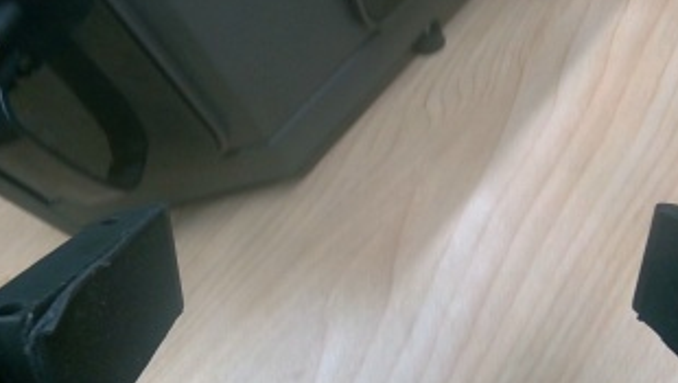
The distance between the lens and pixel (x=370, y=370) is 16.0 cm.
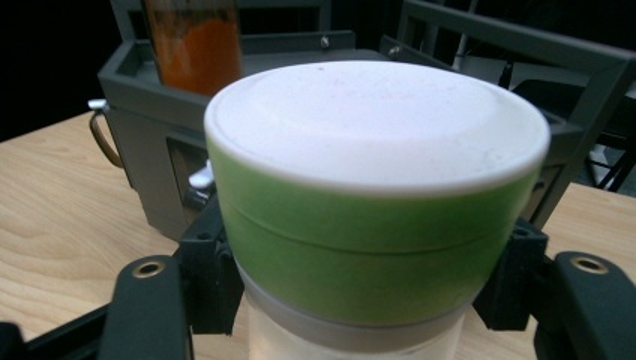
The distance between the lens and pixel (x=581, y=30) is 119.7 cm.
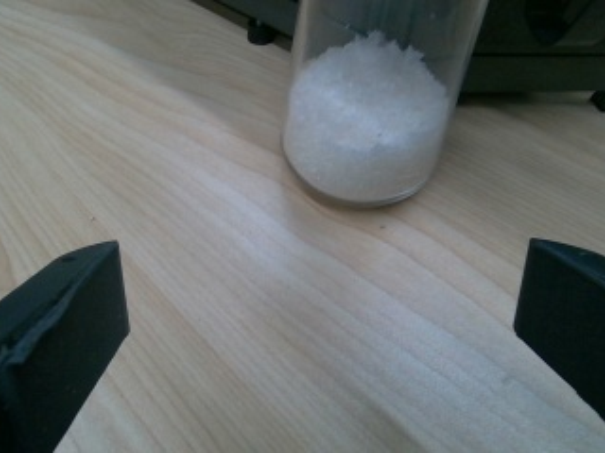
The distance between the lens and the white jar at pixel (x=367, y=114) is 16.8 cm.
